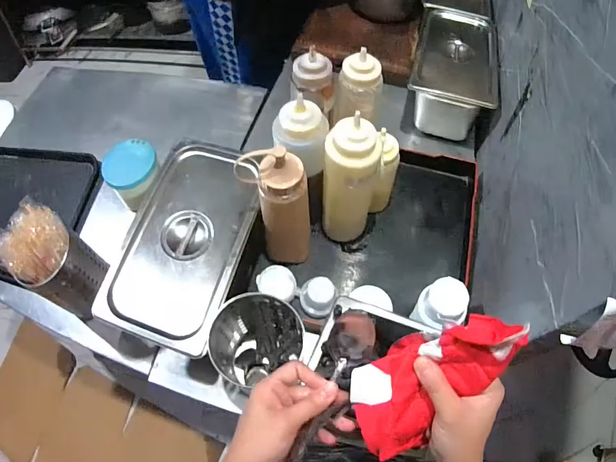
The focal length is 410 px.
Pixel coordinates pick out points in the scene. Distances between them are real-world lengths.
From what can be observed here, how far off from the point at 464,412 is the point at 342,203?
37.6cm

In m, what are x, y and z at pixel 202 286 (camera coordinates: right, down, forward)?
(-0.143, 0.076, 0.544)

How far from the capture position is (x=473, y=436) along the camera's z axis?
11.87 inches

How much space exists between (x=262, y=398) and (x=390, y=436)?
118 millimetres

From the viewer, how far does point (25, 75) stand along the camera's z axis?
6.954 ft

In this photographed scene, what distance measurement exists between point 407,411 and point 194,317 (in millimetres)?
309

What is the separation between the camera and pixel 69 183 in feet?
2.559

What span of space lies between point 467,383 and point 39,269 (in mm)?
576

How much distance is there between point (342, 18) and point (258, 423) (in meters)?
0.975

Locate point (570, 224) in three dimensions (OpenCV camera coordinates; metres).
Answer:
(0.271, -0.006, 0.364)

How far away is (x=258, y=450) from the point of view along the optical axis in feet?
0.970

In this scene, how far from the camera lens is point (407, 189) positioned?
2.550 feet

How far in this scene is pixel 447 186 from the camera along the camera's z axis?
2.526ft

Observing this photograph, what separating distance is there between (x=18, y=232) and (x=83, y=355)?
3.417ft

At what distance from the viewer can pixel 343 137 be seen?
51.2 cm

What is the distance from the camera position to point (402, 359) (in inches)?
12.95

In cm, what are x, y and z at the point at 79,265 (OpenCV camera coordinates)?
(-34.4, 5.2, 54.8)

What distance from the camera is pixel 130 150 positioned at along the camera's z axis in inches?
26.85
